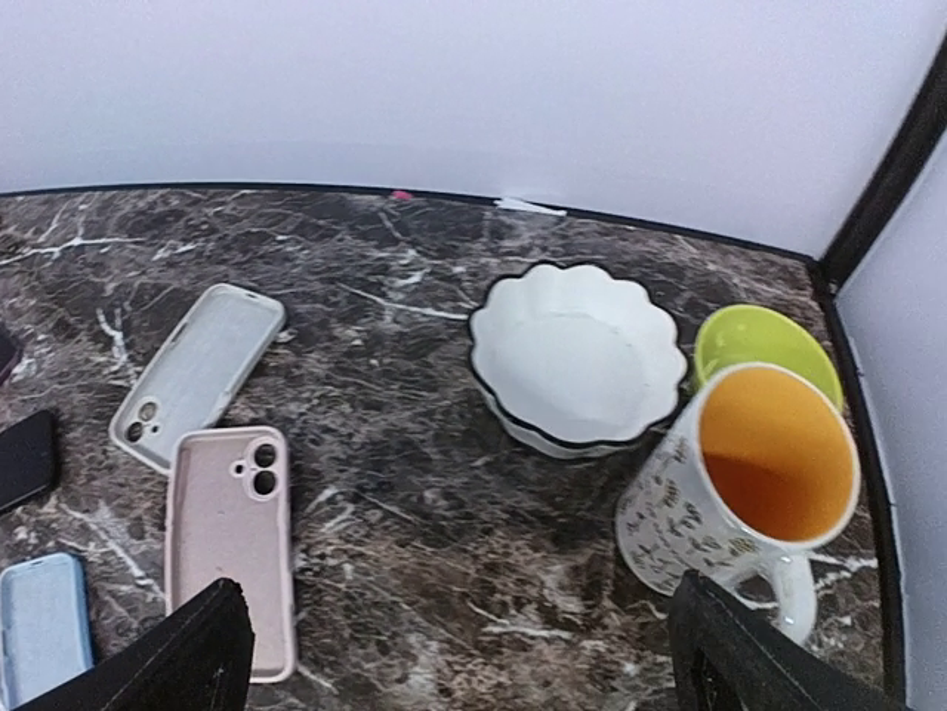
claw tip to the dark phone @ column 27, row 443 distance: 38 cm.
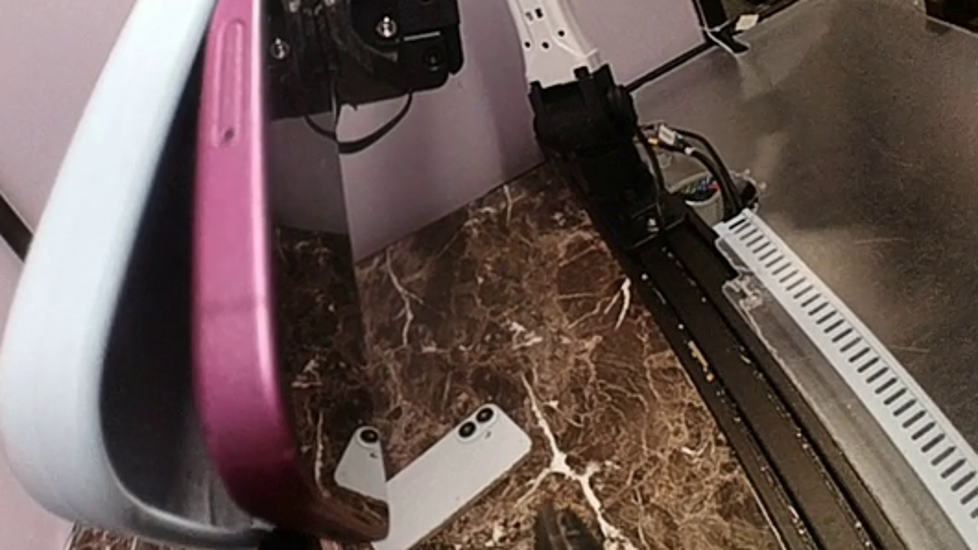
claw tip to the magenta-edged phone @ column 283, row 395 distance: 6 cm.
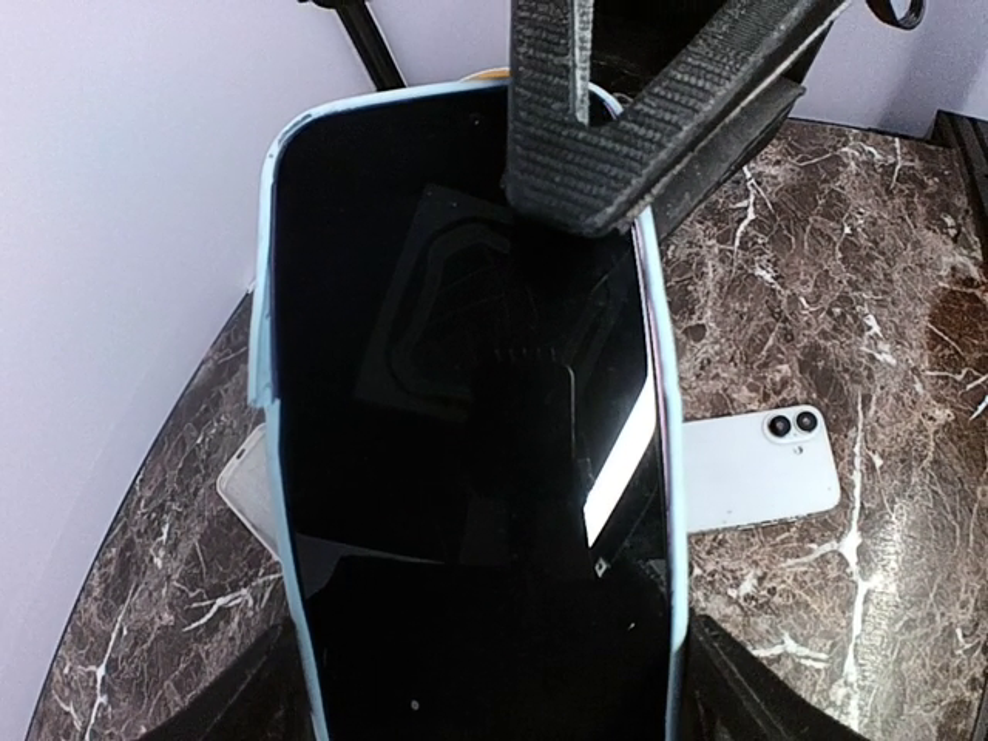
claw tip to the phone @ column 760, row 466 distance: 25 cm.
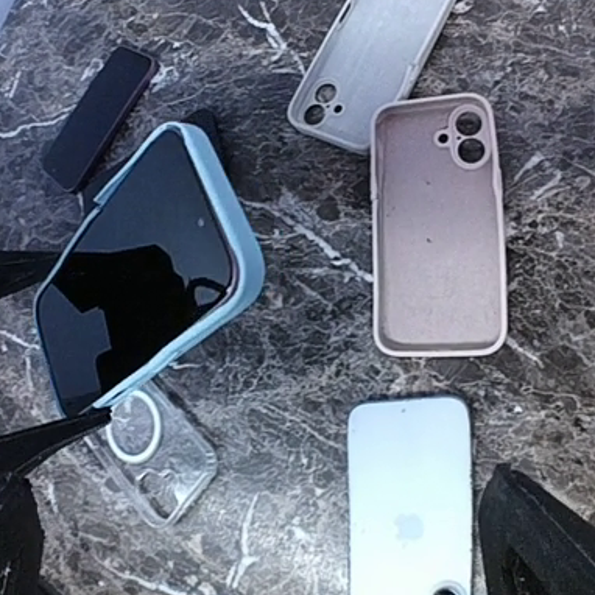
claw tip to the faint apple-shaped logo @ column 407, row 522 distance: 21 cm.
